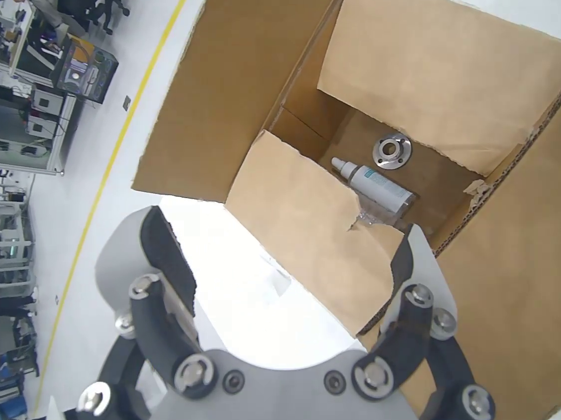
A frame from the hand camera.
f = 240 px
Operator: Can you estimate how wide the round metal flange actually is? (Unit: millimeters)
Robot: 58mm
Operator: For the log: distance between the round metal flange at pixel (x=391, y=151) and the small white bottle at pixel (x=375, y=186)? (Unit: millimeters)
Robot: 71mm
